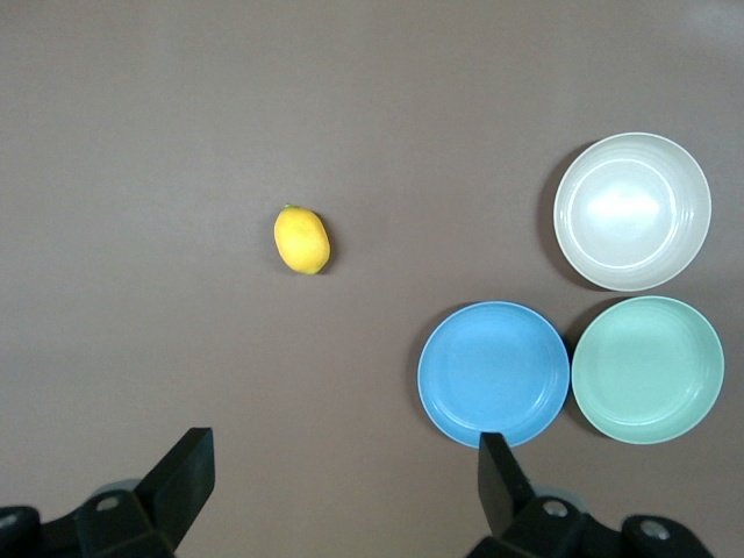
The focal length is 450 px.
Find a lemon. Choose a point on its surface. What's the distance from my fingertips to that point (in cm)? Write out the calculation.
Where the fingertips would meet: pixel (347, 454), depth ≈ 16.4 cm
Lemon: pixel (300, 237), depth ≈ 53.3 cm
Forward = object depth - fingertip depth = 53.3 - 16.4 = 36.9 cm
Right of the fingertips ≈ -7.8 cm
Down from the fingertips ≈ -11.7 cm
Distance = √(forward² + right² + down²) = √(36.9² + (-7.8)² + (-11.7)²) = 39.5 cm
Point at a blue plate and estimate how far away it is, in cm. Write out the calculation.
Pixel: (494, 372)
Edge pixels: (419, 374), (569, 374)
Apparent size = 569 - 419 = 150 px
True size ≈ 19.5 cm
Depth = focal length · true size / apparent size = 450 · 19.5 / 150 = 58.5 cm
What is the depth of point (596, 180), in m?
0.572
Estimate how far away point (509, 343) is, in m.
0.595
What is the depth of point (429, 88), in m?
0.573
